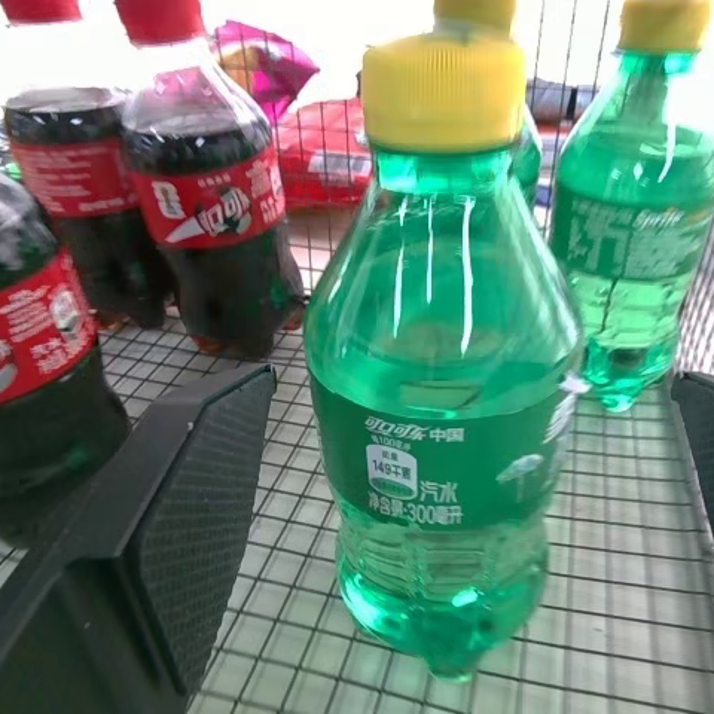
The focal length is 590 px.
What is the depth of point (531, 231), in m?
0.12
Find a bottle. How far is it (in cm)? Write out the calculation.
Position in the image: (429, 469)
Edge pixels: (311, 375), (579, 337)
Span in the image = sqrt((579 - 311)**2 + (375 - 337)**2) = 271 px
Physical span ~ 5.8 cm
Depth = focal length * physical span / span in the image = 590 * 5.8 / 271 = 12.6 cm
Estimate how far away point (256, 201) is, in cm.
25.8
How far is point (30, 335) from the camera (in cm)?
17.5
